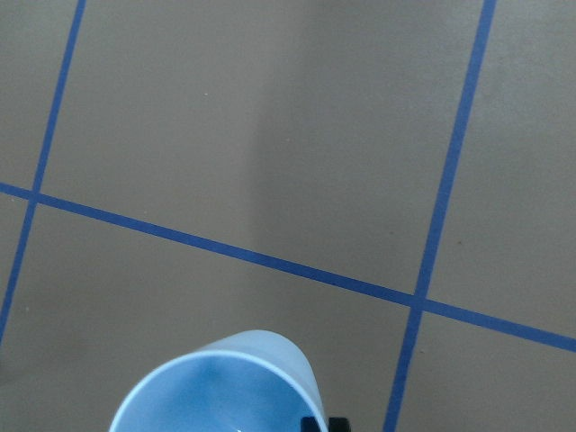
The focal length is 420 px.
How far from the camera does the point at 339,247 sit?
36.3cm

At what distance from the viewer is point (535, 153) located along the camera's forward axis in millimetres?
336

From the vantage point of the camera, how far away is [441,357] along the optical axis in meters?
0.339

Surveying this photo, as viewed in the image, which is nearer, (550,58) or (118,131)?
(550,58)

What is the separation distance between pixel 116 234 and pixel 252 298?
0.152 metres

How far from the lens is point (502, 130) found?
13.47 inches

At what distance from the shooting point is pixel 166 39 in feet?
1.357

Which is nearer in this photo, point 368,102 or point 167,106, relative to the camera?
point 368,102

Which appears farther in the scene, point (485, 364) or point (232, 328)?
point (232, 328)

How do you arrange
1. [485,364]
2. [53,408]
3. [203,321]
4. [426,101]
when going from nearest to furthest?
[485,364] < [426,101] < [203,321] < [53,408]

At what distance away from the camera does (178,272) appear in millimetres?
393

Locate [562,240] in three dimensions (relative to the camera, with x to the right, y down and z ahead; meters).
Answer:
(0.216, 0.021, 0.327)

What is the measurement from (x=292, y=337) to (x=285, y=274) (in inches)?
2.17

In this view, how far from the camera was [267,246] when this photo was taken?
0.377 meters

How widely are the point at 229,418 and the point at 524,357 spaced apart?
23.9 cm

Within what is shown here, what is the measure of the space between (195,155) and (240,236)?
0.090 meters

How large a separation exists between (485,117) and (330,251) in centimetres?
17.1

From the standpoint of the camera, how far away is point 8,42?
45.4cm

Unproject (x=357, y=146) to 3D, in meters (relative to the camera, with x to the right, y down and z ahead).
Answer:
(0.061, -0.060, 0.366)

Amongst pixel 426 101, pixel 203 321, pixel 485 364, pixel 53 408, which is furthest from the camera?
pixel 53 408

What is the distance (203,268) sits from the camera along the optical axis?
388 mm

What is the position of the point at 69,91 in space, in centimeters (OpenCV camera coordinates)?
(-22.8, -12.9, 43.3)

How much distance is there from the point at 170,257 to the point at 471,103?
11.90 inches
